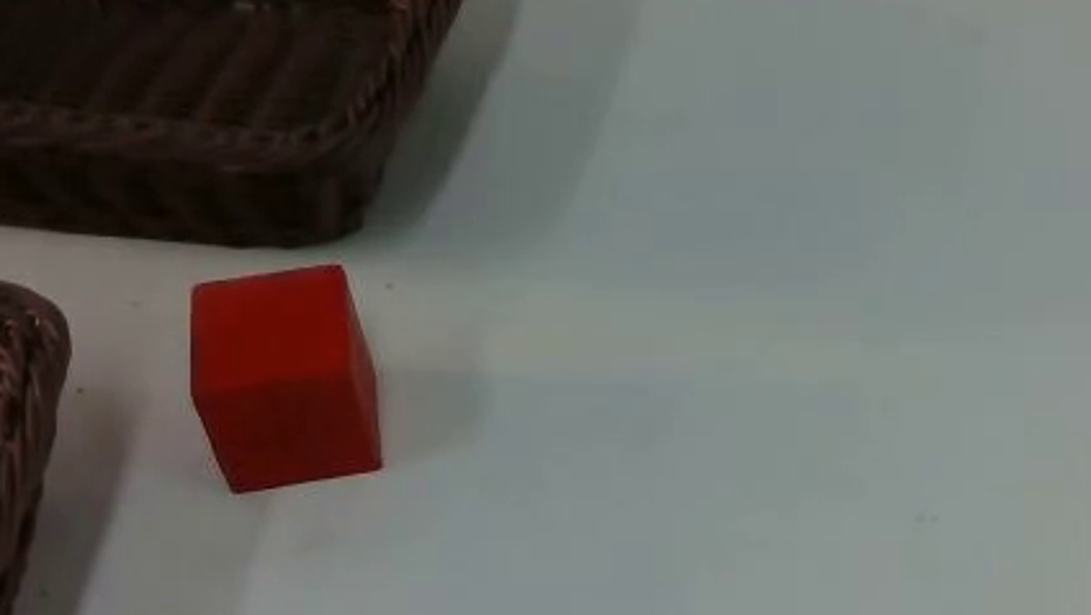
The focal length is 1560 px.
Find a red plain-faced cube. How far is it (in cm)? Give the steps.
Pixel: (286, 376)
Edge pixels: (266, 273), (298, 481)
Size in the image = sqrt((298 - 266)**2 + (481 - 273)**2) = 210 px
Real size ~ 6.6 cm
Depth = focal length * real size / size in the image = 1560 * 6.6 / 210 = 49.0 cm
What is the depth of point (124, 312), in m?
0.56
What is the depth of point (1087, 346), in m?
0.54
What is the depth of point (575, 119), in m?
0.63
